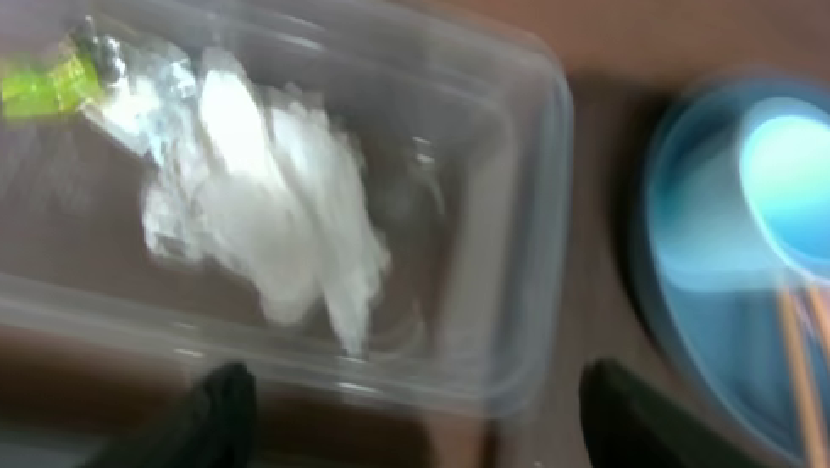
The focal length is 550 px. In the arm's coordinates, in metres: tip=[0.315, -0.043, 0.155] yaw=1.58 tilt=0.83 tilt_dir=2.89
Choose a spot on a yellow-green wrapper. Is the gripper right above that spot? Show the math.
Yellow-green wrapper: at (43, 78)
Where the gripper would land: (310, 385)
Error right in the image ≈ -0.119 m
Error up in the image ≈ 0.116 m
Image right, in the arm's axes = (cos(yaw), sin(yaw)) = (cos(1.58), sin(1.58)) = (-0.009, 1.000)
Image up, in the arm's axes = (-sin(yaw), cos(yaw)) = (-1.000, -0.009)
Move = error right * image right + error up * image up = -0.119 * (-0.009, 1.000) + 0.116 * (-1.000, -0.009) = (-0.115, -0.120) m
Goal = tip + move = (0.315, -0.043) + (-0.115, -0.120) = (0.200, -0.163) m
Length of the move = sqrt((-0.115)^2 + (-0.120)^2) = 0.166 m
Lined up (within 0.02 m)? 0.166 >= 0.02, so no
